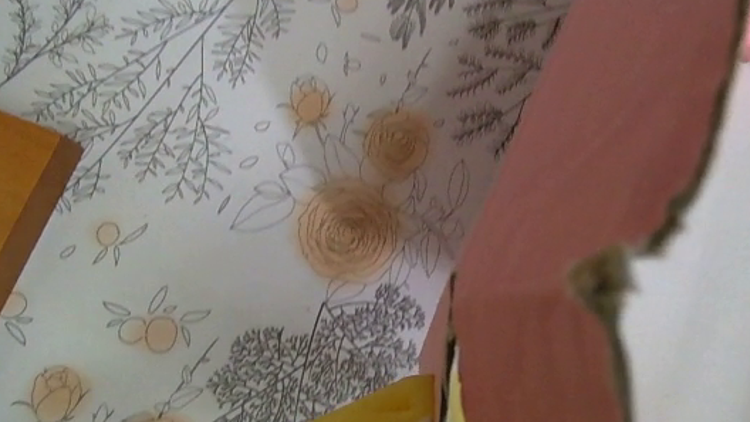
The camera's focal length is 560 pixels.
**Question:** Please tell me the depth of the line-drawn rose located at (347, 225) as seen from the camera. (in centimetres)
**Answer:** 22.1 centimetres

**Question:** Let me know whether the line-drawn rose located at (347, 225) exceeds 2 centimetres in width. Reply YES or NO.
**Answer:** YES

